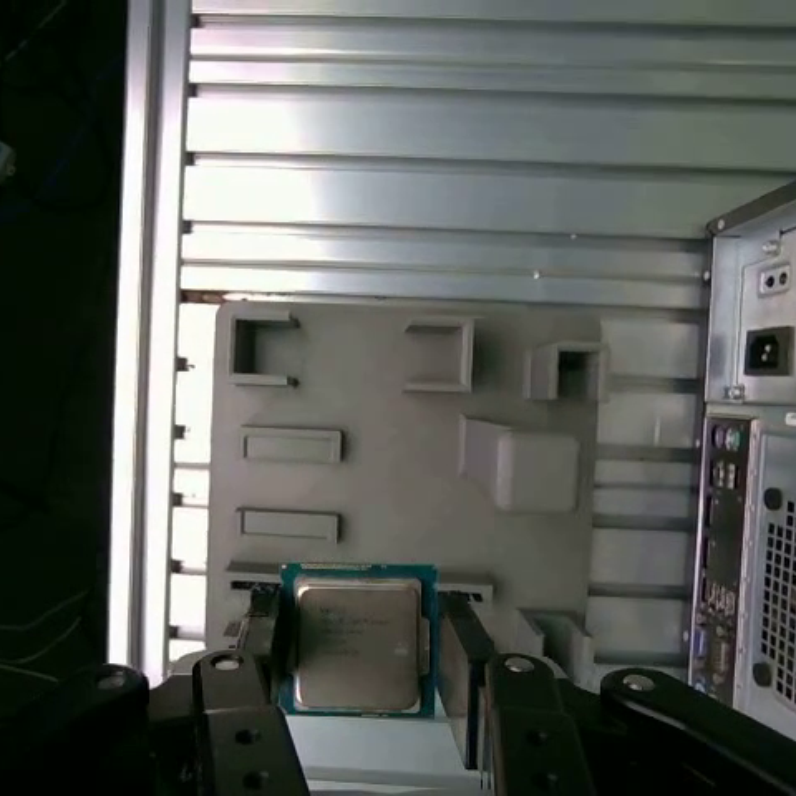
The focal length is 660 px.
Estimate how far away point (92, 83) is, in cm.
122.6
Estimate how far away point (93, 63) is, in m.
1.226
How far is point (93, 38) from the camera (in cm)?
122.6
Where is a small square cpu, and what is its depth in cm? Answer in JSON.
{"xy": [362, 617], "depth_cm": 15.5}
